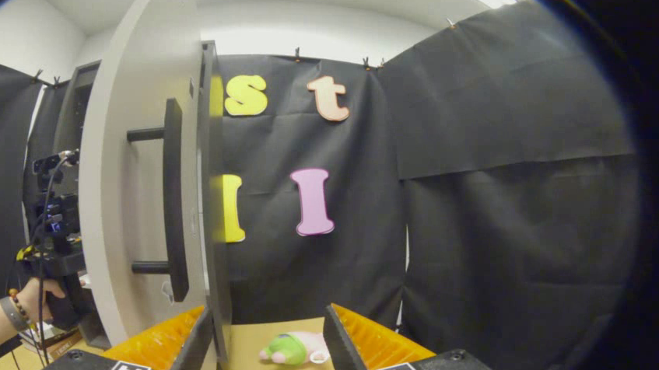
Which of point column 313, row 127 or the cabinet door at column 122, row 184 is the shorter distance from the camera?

The cabinet door at column 122, row 184, it seems.

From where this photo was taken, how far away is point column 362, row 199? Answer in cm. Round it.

Roughly 104cm.

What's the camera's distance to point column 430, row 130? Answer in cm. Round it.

Point column 430, row 130 sits about 96cm away.

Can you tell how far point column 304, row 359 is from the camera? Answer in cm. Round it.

I'd estimate 47cm.

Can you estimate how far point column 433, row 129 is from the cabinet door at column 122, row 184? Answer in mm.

About 1042mm apart.

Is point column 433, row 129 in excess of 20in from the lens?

yep

